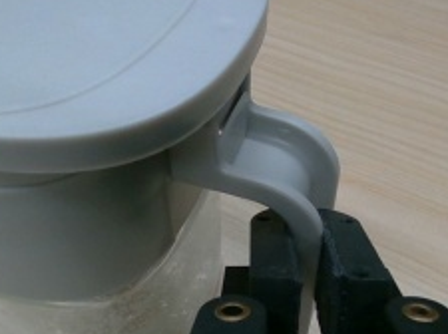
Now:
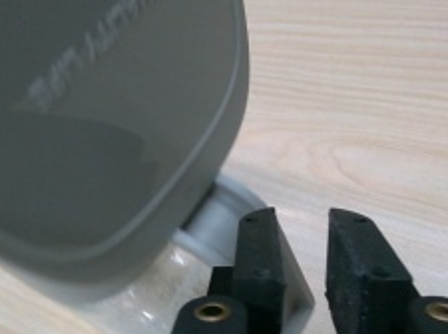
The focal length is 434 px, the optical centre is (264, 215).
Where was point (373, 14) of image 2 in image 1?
[369, 55]
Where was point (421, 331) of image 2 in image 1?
on the gripper
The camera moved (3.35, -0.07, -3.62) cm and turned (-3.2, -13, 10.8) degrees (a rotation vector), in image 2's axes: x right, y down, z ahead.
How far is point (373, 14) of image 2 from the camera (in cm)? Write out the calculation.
Same point in image 1: (369, 55)
Lens distortion: small
Without the rotation = (369, 55) rotated by (3.2, 13, -10.8) degrees = (446, -16)
Shift in x = 446 - 373 = 73 px
Pixels from centre = 446 - 264 = 182 px
Depth = (focal length * move right - pixels from centre * move ahead) / shift = (434 * 3.35 - 182 * (-3.62)) / 73 = (1453.9 - (-658.84)) / 73 = 2112.74 / 73 = 28.9 cm
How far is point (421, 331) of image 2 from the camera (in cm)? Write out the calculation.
Same point in image 1: it moves with the camera, so can't triangulate
Depth ~ 6.6 cm
